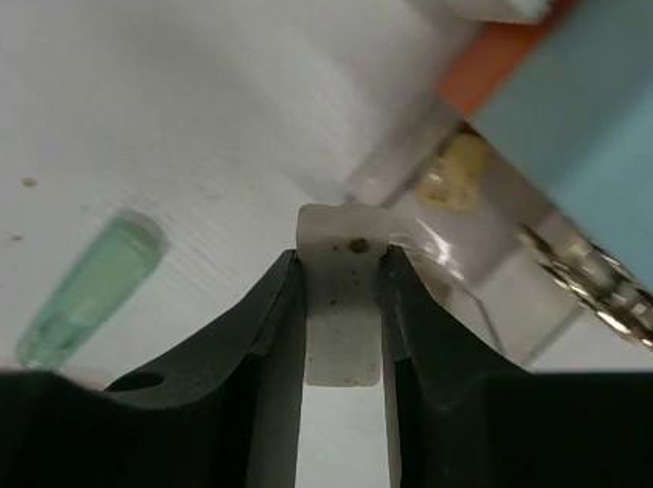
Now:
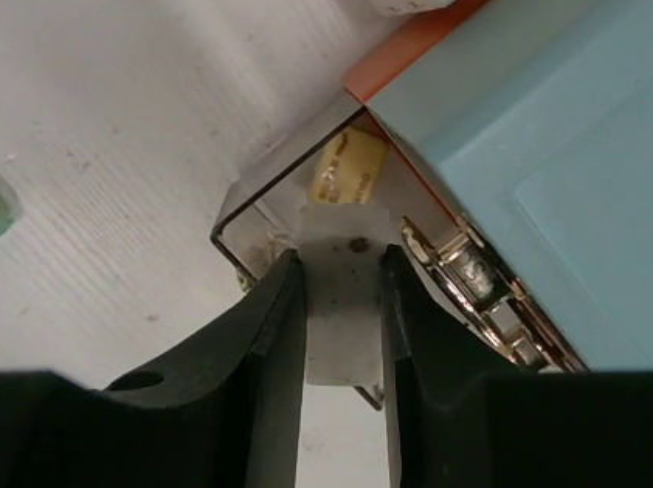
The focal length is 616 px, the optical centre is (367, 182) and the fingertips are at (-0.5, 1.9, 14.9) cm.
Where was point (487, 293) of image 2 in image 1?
[608, 285]
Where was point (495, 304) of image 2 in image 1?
[614, 293]
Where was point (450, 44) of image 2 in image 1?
[547, 43]
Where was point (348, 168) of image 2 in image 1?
[453, 168]
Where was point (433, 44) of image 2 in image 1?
[528, 44]
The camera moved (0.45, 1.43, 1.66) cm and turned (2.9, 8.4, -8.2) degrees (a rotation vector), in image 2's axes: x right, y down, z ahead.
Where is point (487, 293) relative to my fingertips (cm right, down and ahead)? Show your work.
Same point in image 1: (608, 285)
Lens distortion: small
With the camera's turn undone = (608, 285) rotated by (-2.9, -8.4, 8.2) degrees = (493, 338)
Shift in y = 338 - 293 = 45 px
Pixels from centre = 338 - 182 = 156 px
Depth = (focal length * move down - pixels from centre * move ahead) / shift = (616 * 1.43 - 156 * 1.66) / 45 = (880.88 - 258.96) / 45 = 621.92 / 45 = 13.8 cm
Right of the camera = (x - centre x) * depth / focal length = (487 - 367) * 13.8 / 616 = 2.7 cm
Down from the camera = (y - centre y) * depth / focal length = (293 - 182) * 13.8 / 616 = 2.5 cm
From the fingertips = (right, down, depth) - fingertips = (2.7, 2.5, 13.8) - (-0.5, 1.9, 14.9) = (3.2, 0.6, -1.1) cm
If I closed now, would that point be between the fingertips? maybe
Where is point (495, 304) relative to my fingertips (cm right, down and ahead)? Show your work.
Same point in image 1: (614, 293)
Lens distortion: small
With the camera's turn undone = (614, 293) rotated by (-2.9, -8.4, 8.2) degrees = (497, 347)
Shift in y = 347 - 304 = 43 px
Pixels from centre = 347 - 182 = 165 px
Depth = (focal length * move down - pixels from centre * move ahead) / shift = (616 * 1.43 - 165 * 1.66) / 43 = (880.88 - 273.9) / 43 = 606.98 / 43 = 14.1 cm
Right of the camera = (x - centre x) * depth / focal length = (495 - 367) * 14.1 / 616 = 2.9 cm
Down from the camera = (y - centre y) * depth / focal length = (304 - 182) * 14.1 / 616 = 2.8 cm
From the fingertips = (right, down, depth) - fingertips = (2.9, 2.8, 14.1) - (-0.5, 1.9, 14.9) = (3.4, 0.9, -0.8) cm
If I closed now, would that point be between the fingertips? maybe
